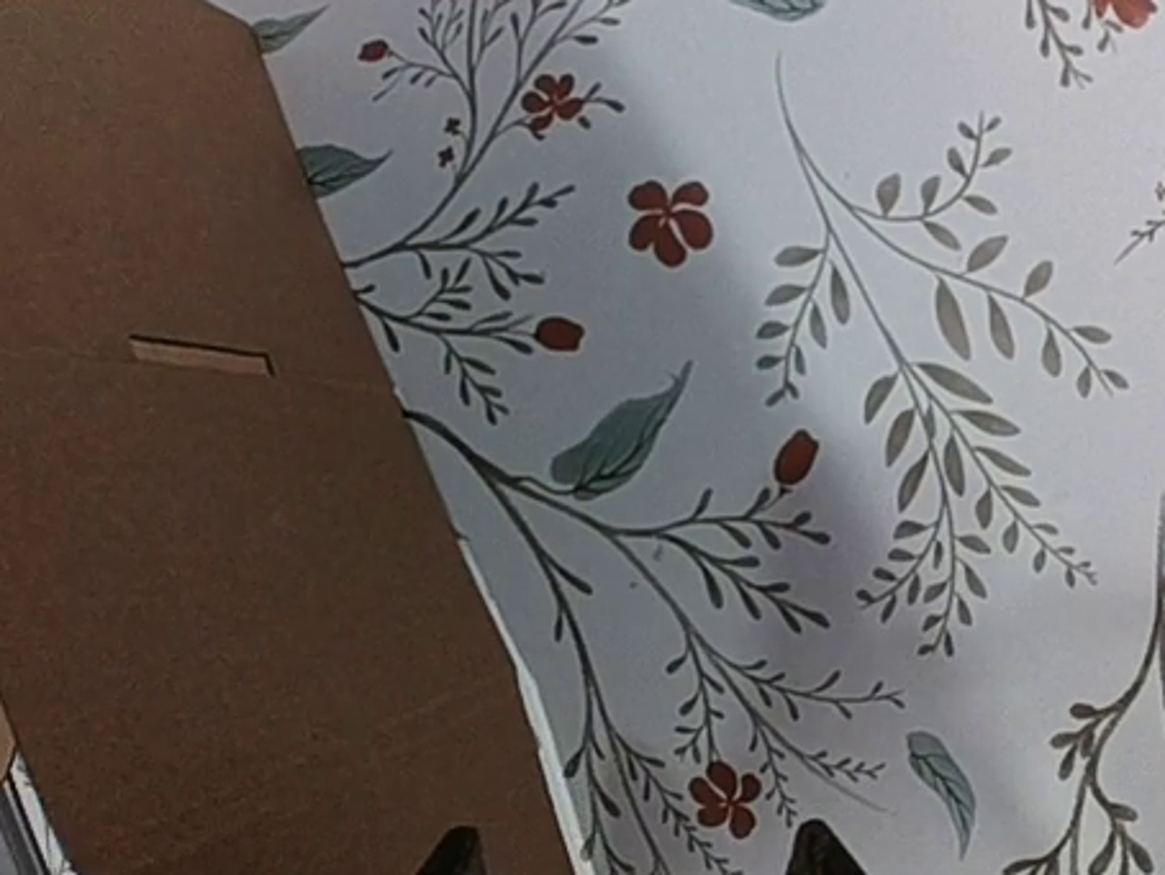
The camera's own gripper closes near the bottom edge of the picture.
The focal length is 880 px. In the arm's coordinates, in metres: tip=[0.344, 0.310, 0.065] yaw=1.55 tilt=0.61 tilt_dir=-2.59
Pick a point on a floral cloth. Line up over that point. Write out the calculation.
Floral cloth: at (886, 224)
Spot straight below the gripper: (747, 732)
Gap right in the picture ≈ 0.027 m
Gap up in the picture ≈ 0.087 m
Picture right, in the arm's axes = (cos(yaw), sin(yaw)) = (cos(1.55), sin(1.55)) = (0.021, 1.000)
Picture up, in the arm's axes = (-sin(yaw), cos(yaw)) = (-1.000, 0.021)
Move = gap right * picture right + gap up * picture up = 0.027 * (0.021, 1.000) + 0.087 * (-1.000, 0.021) = (-0.086, 0.029) m
New position = tip + move = (0.344, 0.310) + (-0.086, 0.029) = (0.258, 0.339) m
Length of the move = sqrt((-0.086)^2 + 0.029^2) = 0.091 m
Lined up before moving (within 0.02 m)? 0.091 >= 0.02, so no
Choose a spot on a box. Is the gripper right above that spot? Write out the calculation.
Box: at (103, 432)
Spot straight below the gripper: (747, 732)
Gap right in the picture ≈ -0.065 m
Gap up in the picture ≈ 0.053 m
Picture right, in the arm's axes = (cos(yaw), sin(yaw)) = (cos(1.55), sin(1.55)) = (0.021, 1.000)
Picture up, in the arm's axes = (-sin(yaw), cos(yaw)) = (-1.000, 0.021)
Move = gap right * picture right + gap up * picture up = -0.065 * (0.021, 1.000) + 0.053 * (-1.000, 0.021) = (-0.054, -0.064) m
New position = tip + move = (0.344, 0.310) + (-0.054, -0.064) = (0.290, 0.246) m
Length of the move = sqrt((-0.054)^2 + (-0.064)^2) = 0.084 m
Lined up (within 0.02 m)? 0.084 >= 0.02, so no
